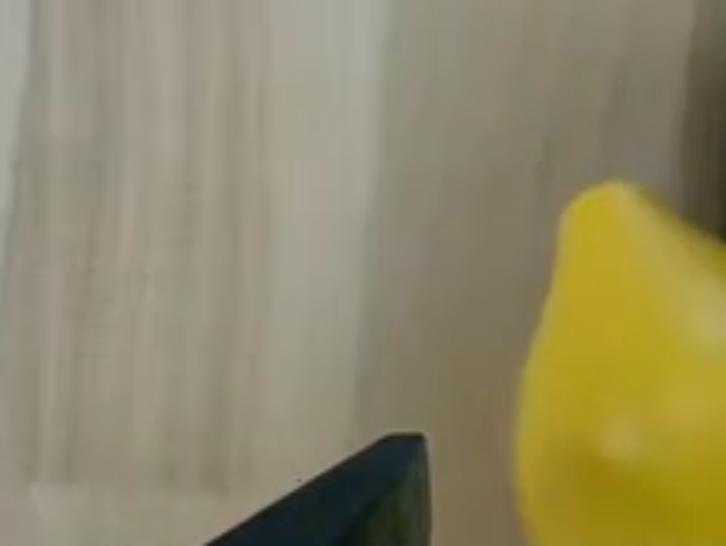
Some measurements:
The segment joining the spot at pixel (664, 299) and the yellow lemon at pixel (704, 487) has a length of 21 millimeters.
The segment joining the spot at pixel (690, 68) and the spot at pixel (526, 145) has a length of 26 millimeters.
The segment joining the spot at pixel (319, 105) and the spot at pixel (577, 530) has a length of 67 millimeters.
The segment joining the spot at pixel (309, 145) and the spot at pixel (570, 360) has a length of 50 millimeters.
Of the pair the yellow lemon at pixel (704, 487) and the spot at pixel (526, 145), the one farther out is the spot at pixel (526, 145).
